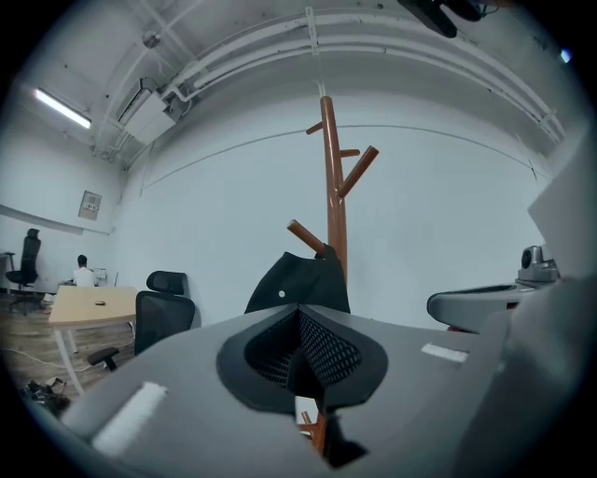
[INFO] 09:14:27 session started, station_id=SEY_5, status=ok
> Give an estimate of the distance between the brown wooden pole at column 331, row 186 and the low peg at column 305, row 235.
10.8 centimeters
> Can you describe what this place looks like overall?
It is a plain office-like room with white walls, exposed pipes along the ceiling and a bright strip light. A brown wooden stand with angled pegs rises in the middle with something dark hanging by it, and desk chairs and a light-topped table are off to the left. Grey gripper parts fill the bottom of the view.
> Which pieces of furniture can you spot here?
Coat stand, table, office chairs
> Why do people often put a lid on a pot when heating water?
A lid keeps the heat in, so the water boils faster.
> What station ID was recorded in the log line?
The recorded station ID is SEY_5.
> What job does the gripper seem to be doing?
Handling a dark item at a coat stand
